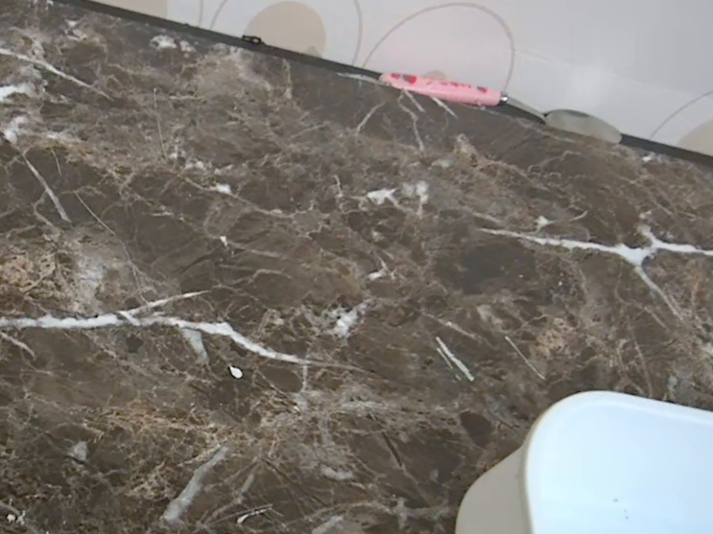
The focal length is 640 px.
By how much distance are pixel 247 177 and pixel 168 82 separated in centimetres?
7.6

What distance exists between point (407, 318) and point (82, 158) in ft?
0.61

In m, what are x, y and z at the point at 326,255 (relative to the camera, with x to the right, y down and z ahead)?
(-0.018, -0.005, 0.362)

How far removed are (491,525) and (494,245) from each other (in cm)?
18.1

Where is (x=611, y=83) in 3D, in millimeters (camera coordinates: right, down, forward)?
(162, -114, 555)

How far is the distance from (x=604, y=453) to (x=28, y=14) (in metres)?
0.37

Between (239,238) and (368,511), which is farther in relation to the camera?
(239,238)

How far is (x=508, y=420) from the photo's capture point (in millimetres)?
353

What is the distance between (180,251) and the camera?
1.049 feet

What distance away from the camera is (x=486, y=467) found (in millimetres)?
332

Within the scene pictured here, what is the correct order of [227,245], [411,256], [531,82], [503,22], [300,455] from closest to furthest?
[300,455] → [227,245] → [411,256] → [503,22] → [531,82]

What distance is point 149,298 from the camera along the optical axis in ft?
0.97

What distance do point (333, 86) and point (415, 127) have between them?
57 mm

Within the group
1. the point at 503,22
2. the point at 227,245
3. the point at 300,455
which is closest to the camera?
the point at 300,455

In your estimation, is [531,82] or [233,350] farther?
[531,82]

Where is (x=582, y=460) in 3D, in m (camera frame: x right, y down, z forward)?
(0.091, 0.081, 0.320)

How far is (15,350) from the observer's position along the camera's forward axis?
249 millimetres

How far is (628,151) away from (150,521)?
0.41 metres

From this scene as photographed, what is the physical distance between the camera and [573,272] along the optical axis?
439 millimetres

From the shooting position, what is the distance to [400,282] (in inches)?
14.75

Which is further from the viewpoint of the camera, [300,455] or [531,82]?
[531,82]

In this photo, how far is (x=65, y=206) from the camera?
30.2 cm

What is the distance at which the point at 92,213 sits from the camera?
308 millimetres
